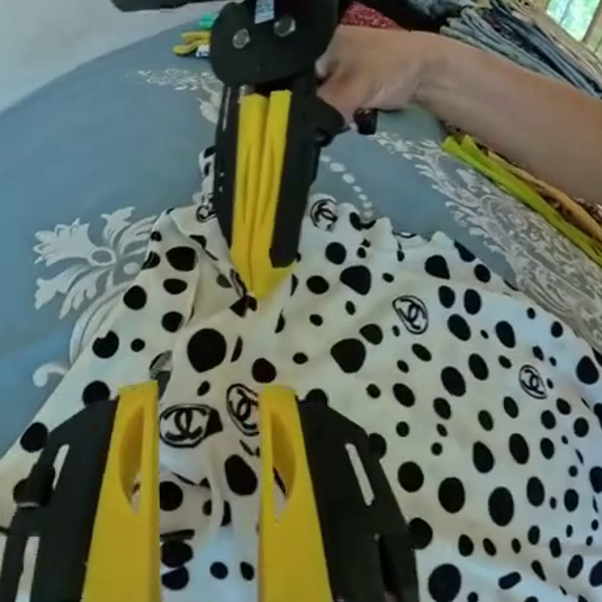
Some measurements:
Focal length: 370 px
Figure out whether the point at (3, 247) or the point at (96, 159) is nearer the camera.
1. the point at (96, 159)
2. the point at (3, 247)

2. the point at (3, 247)

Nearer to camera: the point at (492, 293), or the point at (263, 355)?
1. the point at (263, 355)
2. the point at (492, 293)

1. the point at (263, 355)

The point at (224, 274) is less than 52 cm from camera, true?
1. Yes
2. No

1. Yes

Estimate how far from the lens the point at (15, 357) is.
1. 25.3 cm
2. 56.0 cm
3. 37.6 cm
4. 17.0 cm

4. 17.0 cm

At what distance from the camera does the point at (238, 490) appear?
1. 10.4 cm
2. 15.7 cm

2. 15.7 cm

